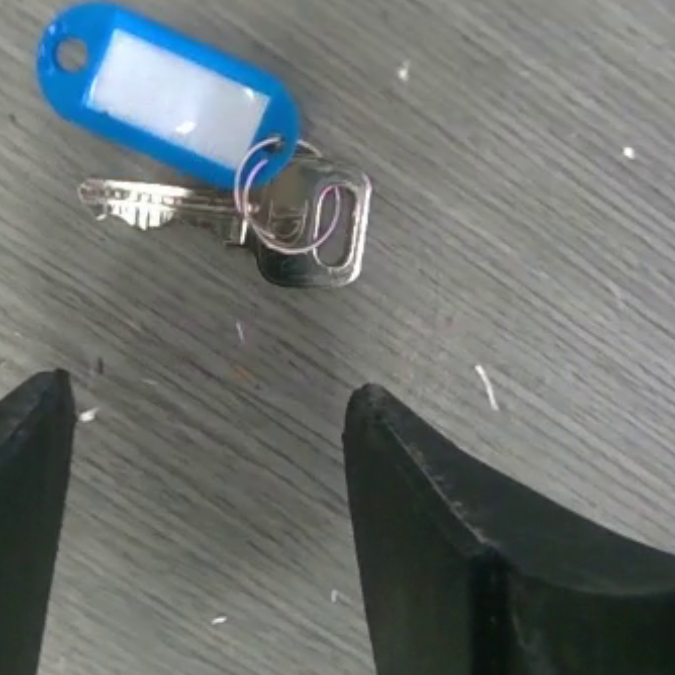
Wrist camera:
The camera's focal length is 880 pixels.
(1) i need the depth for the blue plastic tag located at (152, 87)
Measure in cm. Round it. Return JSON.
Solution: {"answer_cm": 15}
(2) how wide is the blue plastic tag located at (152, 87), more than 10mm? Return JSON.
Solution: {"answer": true}
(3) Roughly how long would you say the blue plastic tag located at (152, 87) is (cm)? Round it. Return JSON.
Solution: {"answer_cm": 5}
